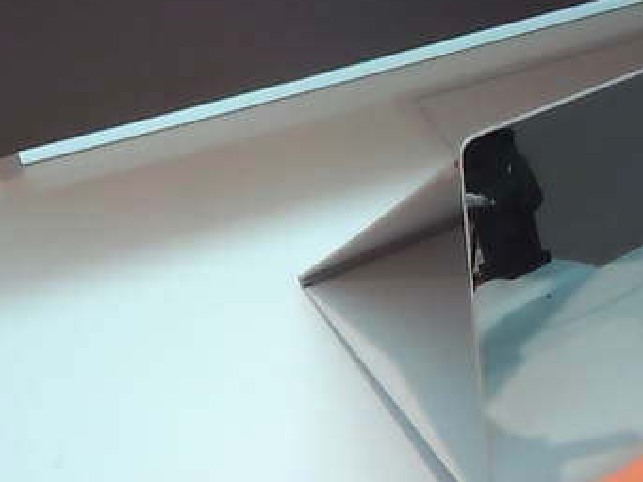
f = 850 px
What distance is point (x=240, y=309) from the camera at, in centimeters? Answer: The camera is 55.0 cm from point (x=240, y=309).
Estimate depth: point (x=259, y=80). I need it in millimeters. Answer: Looks like 671 mm.
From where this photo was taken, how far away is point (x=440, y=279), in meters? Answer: It's roughly 0.556 m from the lens.
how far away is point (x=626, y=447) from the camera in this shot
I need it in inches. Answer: 17.3 in or so.
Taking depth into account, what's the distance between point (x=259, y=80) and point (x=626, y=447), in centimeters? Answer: Roughly 38.4 cm.
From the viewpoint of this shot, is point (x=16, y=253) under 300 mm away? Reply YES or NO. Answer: NO.
